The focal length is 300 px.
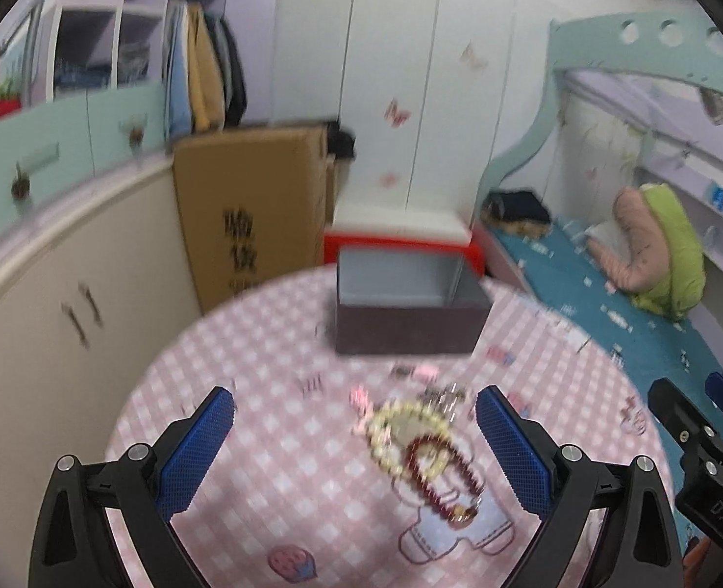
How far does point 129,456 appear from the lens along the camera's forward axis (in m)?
0.055

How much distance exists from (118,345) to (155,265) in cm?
27.7

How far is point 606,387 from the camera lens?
26.1cm

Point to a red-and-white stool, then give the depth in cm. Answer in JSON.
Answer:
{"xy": [399, 238], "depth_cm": 132.4}

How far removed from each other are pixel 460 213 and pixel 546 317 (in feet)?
4.472

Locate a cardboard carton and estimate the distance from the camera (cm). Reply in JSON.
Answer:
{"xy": [252, 212], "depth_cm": 84.8}

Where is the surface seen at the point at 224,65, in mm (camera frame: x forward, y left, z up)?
(893, 561, 954)

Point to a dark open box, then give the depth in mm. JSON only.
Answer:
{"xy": [407, 302], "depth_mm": 253}

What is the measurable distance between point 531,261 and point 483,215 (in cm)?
44.4

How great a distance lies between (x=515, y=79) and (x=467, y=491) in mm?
1726

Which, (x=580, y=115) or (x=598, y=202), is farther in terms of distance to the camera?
(x=598, y=202)

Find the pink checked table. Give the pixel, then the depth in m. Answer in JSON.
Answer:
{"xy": [267, 348], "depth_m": 0.287}

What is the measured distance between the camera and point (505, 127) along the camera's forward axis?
1.291m

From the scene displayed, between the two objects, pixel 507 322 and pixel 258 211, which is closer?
pixel 507 322

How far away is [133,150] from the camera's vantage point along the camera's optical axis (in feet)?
2.147

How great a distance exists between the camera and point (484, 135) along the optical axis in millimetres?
1331

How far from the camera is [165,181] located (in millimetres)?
748

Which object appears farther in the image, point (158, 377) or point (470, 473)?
point (158, 377)

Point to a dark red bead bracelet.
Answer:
(442, 480)

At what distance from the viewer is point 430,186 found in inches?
59.74

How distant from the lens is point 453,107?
125.6cm

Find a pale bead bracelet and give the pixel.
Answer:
[394,429]

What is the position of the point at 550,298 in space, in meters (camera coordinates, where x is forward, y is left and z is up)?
(0.923, -0.666, -0.012)
